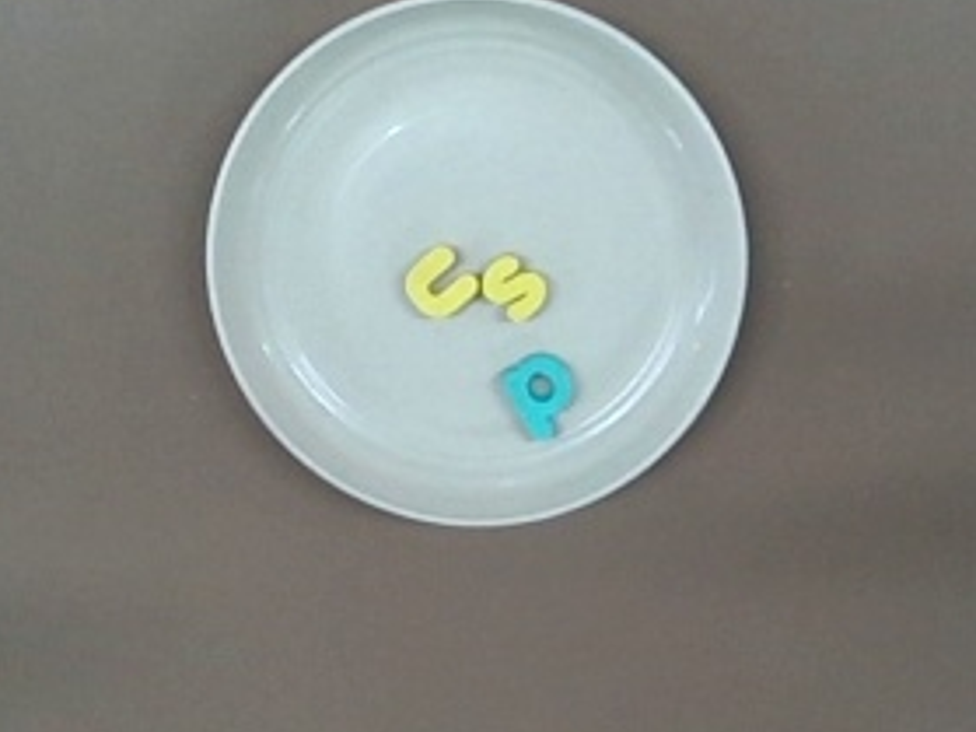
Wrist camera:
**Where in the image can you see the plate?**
(376, 190)

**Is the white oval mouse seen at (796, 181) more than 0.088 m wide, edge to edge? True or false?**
No white oval mouse in this image.

